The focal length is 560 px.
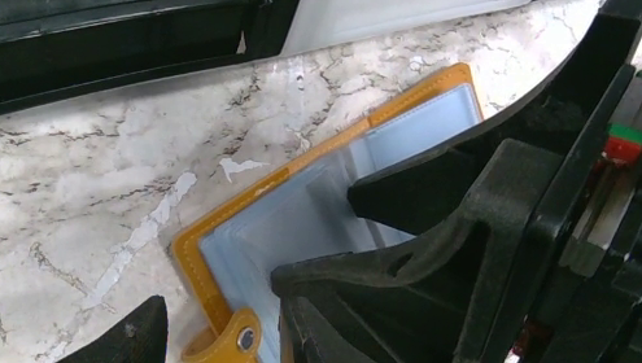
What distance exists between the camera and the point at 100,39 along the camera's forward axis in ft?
0.487

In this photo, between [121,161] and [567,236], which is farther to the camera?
[121,161]

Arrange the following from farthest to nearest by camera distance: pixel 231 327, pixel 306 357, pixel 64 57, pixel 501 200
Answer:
1. pixel 231 327
2. pixel 64 57
3. pixel 501 200
4. pixel 306 357

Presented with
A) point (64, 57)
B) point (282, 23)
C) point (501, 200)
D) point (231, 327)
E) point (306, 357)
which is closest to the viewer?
point (306, 357)

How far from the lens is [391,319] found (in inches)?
6.72

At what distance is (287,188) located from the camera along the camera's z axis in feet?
0.738

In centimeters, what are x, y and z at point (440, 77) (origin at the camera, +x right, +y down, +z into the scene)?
(5.2, -4.6, 26.7)

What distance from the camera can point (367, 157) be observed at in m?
0.244

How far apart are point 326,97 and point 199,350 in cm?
11.5

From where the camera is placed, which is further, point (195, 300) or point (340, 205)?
point (340, 205)

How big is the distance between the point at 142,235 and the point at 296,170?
6.7 centimetres

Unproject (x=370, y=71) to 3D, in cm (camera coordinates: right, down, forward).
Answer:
(2.0, -4.6, 25.0)

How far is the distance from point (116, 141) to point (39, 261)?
0.049 m

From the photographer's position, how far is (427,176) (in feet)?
0.707

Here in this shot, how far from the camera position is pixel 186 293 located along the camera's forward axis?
210 millimetres

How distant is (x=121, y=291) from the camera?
19.6 centimetres

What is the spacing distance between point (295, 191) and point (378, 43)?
75 millimetres

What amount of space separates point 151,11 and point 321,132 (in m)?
0.101

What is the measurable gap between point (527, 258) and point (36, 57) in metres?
0.127

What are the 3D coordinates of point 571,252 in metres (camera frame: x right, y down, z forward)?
(0.050, 0.015, 0.119)

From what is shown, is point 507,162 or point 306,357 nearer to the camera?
point 306,357

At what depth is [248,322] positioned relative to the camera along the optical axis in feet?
0.700

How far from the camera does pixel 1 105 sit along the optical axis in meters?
0.143
